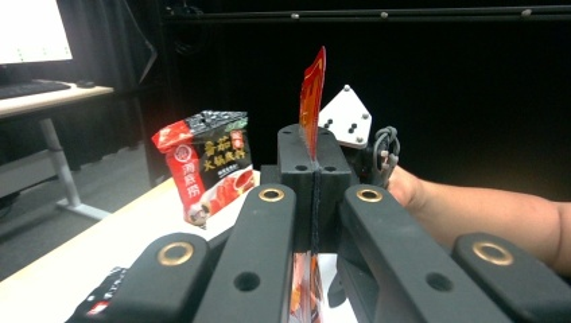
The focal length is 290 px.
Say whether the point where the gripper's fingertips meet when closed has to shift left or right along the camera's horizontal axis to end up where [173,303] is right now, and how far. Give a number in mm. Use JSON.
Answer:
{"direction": "left", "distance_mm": 22}

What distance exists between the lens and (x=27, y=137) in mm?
1808

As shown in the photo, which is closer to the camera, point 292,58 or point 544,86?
point 544,86

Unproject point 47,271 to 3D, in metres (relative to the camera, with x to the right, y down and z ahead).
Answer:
(-0.367, 0.169, 0.448)

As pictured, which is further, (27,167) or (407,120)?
(27,167)

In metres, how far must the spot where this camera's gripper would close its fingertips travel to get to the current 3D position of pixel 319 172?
0.022

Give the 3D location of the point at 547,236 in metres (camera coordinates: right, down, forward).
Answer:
(0.322, 0.091, 0.357)

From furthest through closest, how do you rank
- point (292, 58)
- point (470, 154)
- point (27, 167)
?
point (27, 167)
point (292, 58)
point (470, 154)

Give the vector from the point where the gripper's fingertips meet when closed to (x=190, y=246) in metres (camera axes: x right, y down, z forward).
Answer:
(-0.023, 0.021, -0.050)

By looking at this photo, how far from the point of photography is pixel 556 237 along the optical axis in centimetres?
35.8

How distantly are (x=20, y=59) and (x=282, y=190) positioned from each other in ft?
5.673

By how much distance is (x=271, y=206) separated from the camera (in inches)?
2.86

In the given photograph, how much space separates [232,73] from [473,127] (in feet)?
2.975

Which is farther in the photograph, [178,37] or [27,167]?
[27,167]

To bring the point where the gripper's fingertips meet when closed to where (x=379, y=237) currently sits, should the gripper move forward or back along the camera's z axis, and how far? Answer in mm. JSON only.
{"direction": "back", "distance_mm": 48}

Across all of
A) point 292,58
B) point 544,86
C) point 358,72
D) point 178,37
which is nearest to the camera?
point 544,86

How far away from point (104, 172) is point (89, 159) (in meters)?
0.212

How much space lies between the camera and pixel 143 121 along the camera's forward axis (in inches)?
57.43

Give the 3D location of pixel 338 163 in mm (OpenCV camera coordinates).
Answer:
(17, 0, 94)

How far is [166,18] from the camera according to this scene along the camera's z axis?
1.210m

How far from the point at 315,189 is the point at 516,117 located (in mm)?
890

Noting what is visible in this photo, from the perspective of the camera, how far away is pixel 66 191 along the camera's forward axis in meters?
1.646

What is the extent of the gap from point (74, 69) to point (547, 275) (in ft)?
8.273

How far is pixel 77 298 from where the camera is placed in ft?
1.307

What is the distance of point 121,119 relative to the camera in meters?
2.401

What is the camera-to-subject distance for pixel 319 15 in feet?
3.020

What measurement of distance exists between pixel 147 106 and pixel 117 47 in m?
1.137
